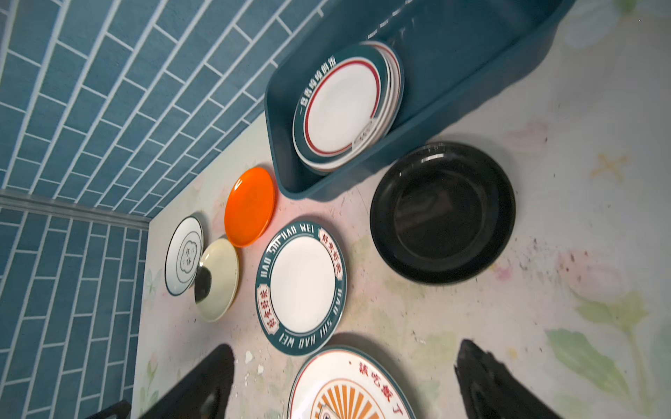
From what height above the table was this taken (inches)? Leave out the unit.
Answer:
11.2
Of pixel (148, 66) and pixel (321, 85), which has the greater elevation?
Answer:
pixel (148, 66)
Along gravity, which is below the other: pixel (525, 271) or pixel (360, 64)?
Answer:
pixel (525, 271)
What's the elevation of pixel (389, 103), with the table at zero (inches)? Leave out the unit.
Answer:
1.4
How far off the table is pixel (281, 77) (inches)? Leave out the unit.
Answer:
2.6
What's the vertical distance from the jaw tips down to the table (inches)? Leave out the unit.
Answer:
7.8
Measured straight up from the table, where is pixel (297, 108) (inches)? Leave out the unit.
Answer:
1.3
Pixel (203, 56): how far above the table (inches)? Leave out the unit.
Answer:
5.3
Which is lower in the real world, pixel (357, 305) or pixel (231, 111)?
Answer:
pixel (357, 305)
